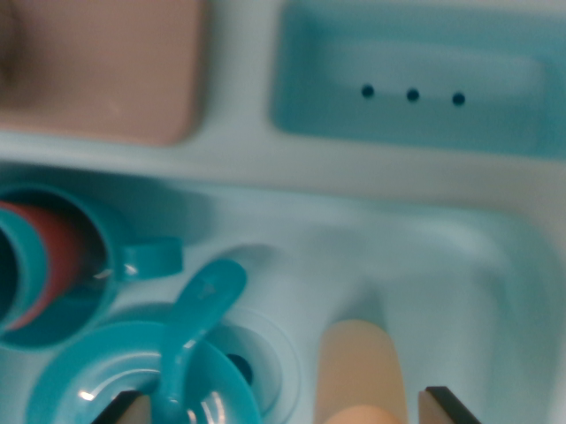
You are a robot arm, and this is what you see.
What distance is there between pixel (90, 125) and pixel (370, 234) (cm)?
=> Approximately 11.6 cm
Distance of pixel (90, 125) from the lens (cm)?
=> Approximately 14.1 cm
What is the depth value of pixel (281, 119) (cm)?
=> Approximately 16.6 cm
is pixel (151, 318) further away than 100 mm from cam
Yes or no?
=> Yes
